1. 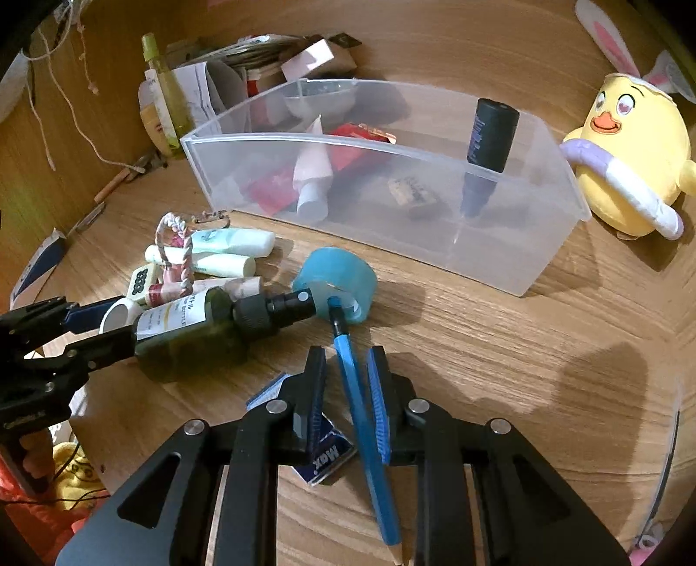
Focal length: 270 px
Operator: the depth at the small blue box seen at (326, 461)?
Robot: approximately 0.097 m
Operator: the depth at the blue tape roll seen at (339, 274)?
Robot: approximately 0.120 m
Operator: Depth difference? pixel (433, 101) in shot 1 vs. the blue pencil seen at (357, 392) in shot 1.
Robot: approximately 0.084 m
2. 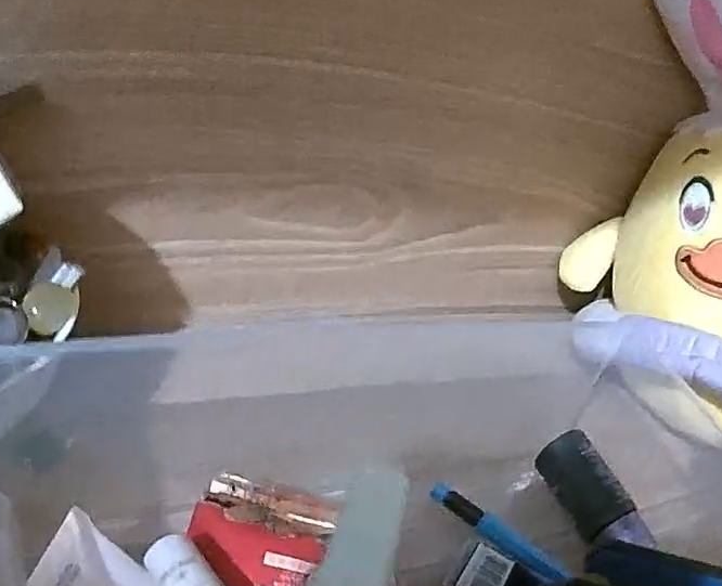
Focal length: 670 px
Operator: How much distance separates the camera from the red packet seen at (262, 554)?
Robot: approximately 0.176 m
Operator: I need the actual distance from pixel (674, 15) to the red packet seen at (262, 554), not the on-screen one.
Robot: approximately 0.334 m
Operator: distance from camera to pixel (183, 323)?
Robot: approximately 0.316 m
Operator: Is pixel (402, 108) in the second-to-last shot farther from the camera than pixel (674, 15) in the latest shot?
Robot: no
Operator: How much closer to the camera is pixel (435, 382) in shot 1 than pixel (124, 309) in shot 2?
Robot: 0.177 m
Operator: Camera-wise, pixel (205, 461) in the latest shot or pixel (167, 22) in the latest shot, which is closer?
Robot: pixel (205, 461) in the latest shot
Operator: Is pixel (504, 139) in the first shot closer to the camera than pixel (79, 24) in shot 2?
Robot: yes
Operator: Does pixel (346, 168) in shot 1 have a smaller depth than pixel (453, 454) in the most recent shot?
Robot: yes
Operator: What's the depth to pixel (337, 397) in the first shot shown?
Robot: approximately 0.120 m
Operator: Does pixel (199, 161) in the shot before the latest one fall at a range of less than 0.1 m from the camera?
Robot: no
